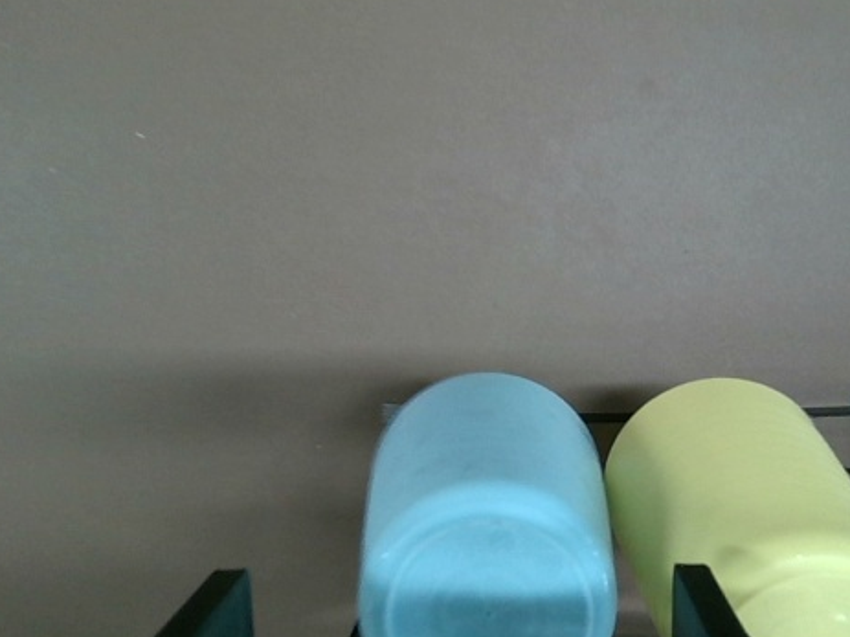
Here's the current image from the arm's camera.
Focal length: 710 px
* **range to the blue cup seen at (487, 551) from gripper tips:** 1.0 cm.
